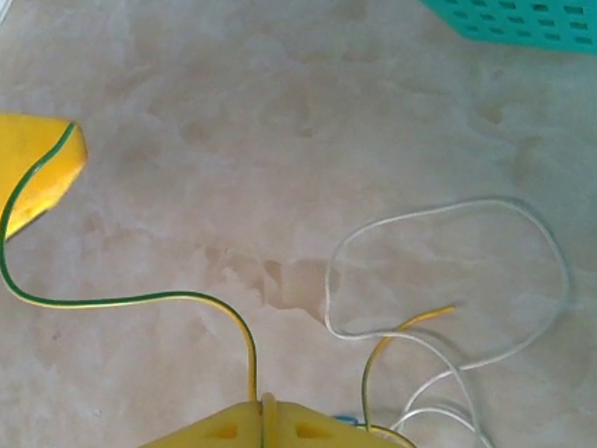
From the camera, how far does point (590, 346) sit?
19.3cm

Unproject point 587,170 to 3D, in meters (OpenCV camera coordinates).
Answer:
(0.107, -0.020, 0.211)

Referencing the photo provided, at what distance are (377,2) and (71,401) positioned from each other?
10.34 inches

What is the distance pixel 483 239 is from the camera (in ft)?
0.723

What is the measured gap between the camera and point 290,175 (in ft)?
0.884

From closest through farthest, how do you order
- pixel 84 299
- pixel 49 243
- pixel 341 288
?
pixel 341 288
pixel 84 299
pixel 49 243

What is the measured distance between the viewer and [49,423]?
0.287m

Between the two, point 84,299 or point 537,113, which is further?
point 84,299

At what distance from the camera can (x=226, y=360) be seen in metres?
0.252

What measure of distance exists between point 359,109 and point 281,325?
10.8cm

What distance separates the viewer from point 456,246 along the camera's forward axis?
0.224 meters

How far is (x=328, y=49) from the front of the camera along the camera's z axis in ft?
0.934

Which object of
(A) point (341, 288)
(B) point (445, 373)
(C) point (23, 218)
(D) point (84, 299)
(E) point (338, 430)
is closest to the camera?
(E) point (338, 430)

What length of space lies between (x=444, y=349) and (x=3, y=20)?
0.450m

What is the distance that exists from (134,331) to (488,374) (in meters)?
0.173

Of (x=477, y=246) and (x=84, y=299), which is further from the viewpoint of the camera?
(x=84, y=299)

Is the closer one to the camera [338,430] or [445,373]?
[338,430]

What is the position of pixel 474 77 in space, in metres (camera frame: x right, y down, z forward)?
(0.076, -0.064, 0.244)

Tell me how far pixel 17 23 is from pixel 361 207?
1.191 feet

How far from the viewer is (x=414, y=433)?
208 millimetres

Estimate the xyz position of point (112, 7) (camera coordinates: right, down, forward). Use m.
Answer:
(-0.134, -0.156, 0.385)

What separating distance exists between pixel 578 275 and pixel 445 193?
58 mm

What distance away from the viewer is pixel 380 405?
217 mm
